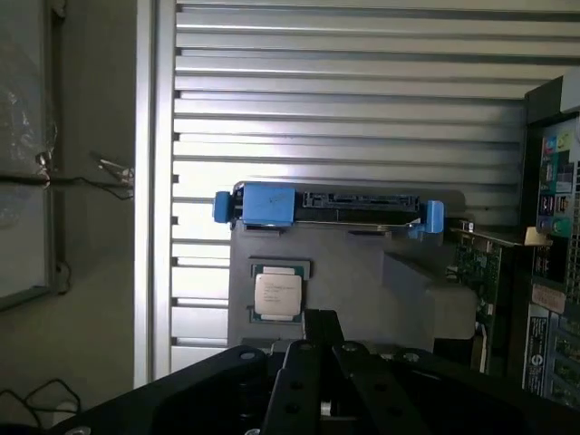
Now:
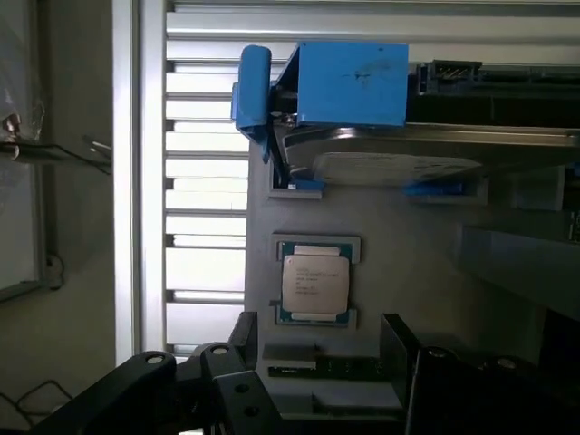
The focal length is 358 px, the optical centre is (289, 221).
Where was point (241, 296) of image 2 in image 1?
[226, 302]
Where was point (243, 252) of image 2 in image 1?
[228, 271]
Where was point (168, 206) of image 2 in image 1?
[173, 236]
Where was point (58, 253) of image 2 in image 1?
[65, 260]
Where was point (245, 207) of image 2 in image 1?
[229, 238]
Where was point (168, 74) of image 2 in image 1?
[175, 142]
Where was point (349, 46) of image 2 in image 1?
[267, 187]
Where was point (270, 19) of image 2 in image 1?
[248, 104]
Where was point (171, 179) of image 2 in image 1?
[176, 217]
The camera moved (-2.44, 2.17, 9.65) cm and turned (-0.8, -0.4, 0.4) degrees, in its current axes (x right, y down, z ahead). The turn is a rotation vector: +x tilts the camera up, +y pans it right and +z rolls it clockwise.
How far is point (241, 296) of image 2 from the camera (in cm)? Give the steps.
Same point in image 1: (226, 302)
Lens distortion: small
Without the rotation = (226, 302) rotated by (0.8, 0.4, -0.4) degrees = (229, 297)
Shift in x = 229 − 241 = -12 px
Pixels from centre = 229 − 289 = -60 px
Depth = (focal length × move right − pixels from centre × move ahead) / shift = (358 × (-2.44) − (-60) × 9.65) / (-12) = (-873.52 − (-579)) / (-12) = -294.52 / (-12) = 24.5 cm
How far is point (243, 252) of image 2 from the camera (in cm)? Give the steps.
Same point in image 1: (228, 271)
Lens distortion: small
Without the rotation = (228, 271) rotated by (0.8, 0.4, -0.4) degrees = (231, 266)
Shift in y = 266 − 252 = 14 px
Pixels from centre = 266 − 221 = 45 px
Depth = (focal length × move down − pixels from centre × move ahead) / shift = (358 × 2.17 − 45 × 9.65) / 14 = (776.86 − 434.25) / 14 = 342.61 / 14 = 24.5 cm
